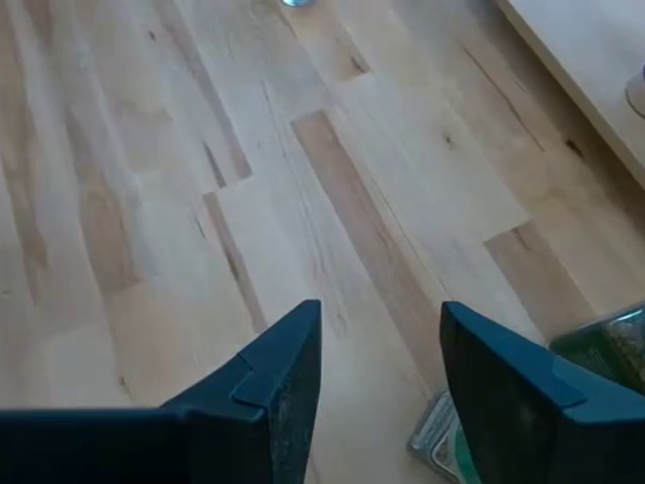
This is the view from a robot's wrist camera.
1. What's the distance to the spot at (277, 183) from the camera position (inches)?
~13.4 inches.
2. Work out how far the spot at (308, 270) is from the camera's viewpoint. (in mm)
~312 millimeters.
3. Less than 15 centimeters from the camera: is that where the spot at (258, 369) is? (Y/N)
Y.
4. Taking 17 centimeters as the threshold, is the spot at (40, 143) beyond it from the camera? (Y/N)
Y.
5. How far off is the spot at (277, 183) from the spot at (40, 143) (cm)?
~19.7 centimeters.
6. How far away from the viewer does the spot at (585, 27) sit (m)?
~0.335 meters.
